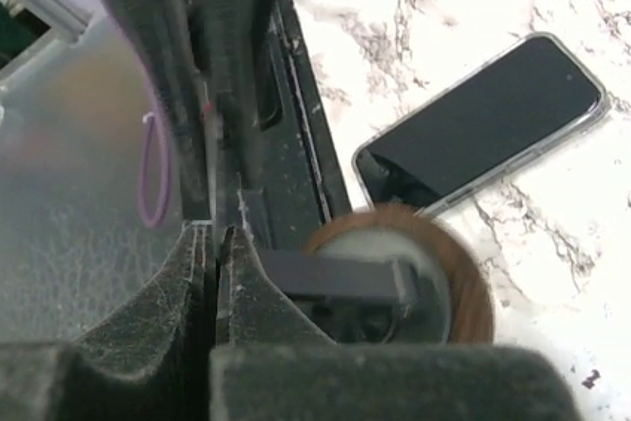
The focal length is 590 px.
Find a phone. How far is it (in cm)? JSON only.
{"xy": [532, 95], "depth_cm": 34.8}
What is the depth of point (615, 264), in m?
0.290
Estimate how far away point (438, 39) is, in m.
0.429
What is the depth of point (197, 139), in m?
0.141
